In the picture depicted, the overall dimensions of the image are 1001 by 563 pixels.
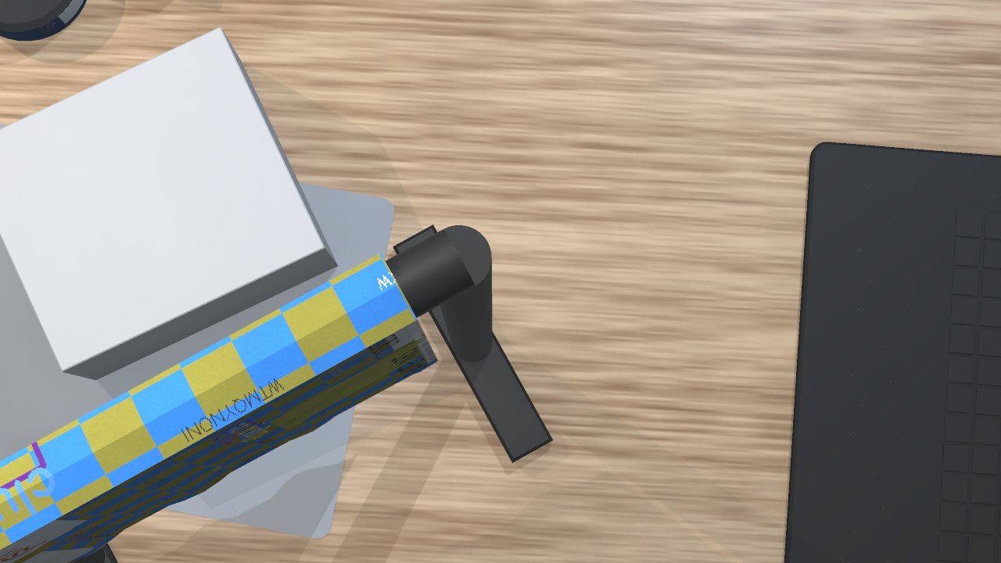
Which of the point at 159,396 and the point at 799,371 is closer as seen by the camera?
the point at 159,396

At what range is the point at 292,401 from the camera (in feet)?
2.416

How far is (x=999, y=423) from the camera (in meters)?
1.169

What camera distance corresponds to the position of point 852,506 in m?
1.164

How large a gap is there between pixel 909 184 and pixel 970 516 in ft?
0.714

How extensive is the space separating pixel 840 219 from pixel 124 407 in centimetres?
61.4

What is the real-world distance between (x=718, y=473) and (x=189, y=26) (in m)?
0.456

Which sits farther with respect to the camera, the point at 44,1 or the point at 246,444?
the point at 44,1

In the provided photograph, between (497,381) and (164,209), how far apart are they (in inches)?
9.42

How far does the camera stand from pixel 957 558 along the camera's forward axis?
1.159m

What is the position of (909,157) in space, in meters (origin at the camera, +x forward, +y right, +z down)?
(1.188, 0.267, -0.081)

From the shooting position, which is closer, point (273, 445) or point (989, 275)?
point (273, 445)

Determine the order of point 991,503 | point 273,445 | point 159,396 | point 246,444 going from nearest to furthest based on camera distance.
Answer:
1. point 159,396
2. point 246,444
3. point 273,445
4. point 991,503

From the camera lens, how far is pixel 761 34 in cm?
120.9

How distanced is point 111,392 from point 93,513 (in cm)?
45.2

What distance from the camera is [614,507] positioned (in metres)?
1.175

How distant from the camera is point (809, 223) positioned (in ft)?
3.885

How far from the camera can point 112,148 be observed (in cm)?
110.1

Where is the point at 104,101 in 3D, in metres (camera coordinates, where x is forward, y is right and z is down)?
(1.104, -0.240, -0.109)

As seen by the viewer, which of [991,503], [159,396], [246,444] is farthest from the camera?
[991,503]

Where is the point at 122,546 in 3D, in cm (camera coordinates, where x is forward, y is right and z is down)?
(117.1, -24.3, 17.1)

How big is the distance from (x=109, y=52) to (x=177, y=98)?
0.414 feet

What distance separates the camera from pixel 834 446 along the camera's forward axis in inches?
45.98
